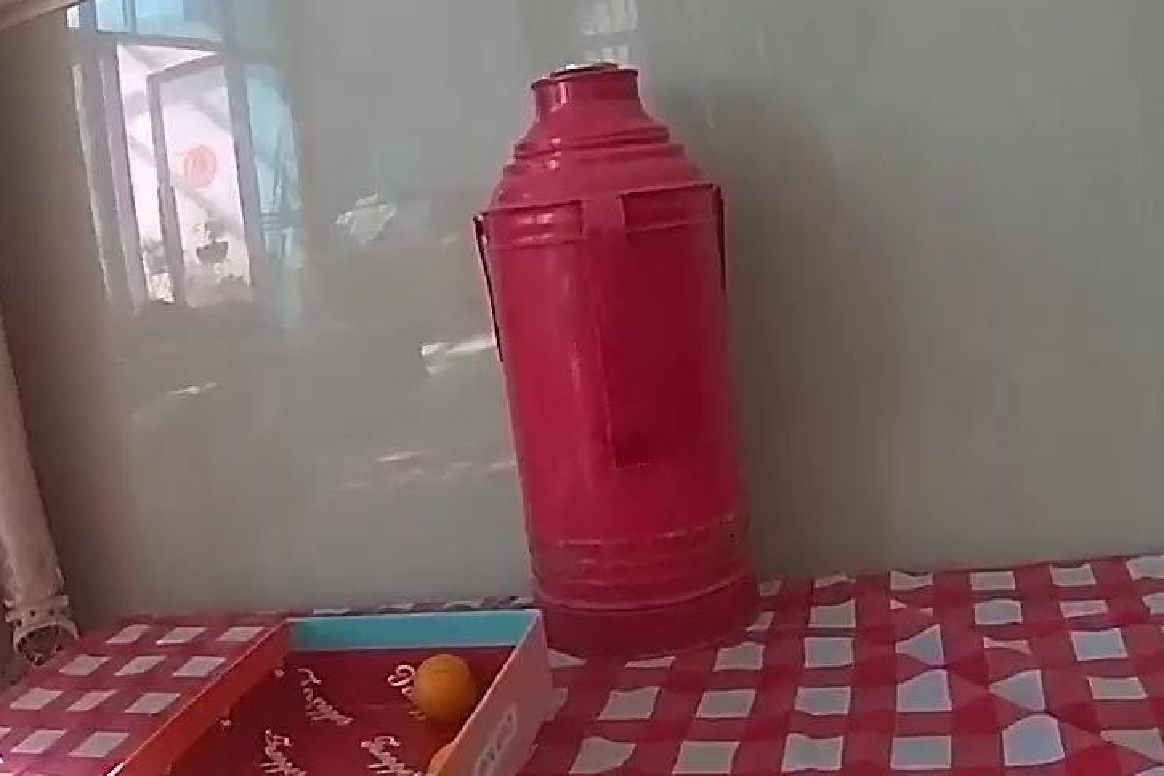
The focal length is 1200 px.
**So how far away from us is the box in this picture (cm)?**
67.4 centimeters

**What's the actual width across the tall red flask (cm)?**
13.4 centimeters

**The tall red flask, length end to end (cm)?**
36.0 centimeters

**How far is the tall red flask from me, looking through this camera (cm)?**
63.5 centimeters

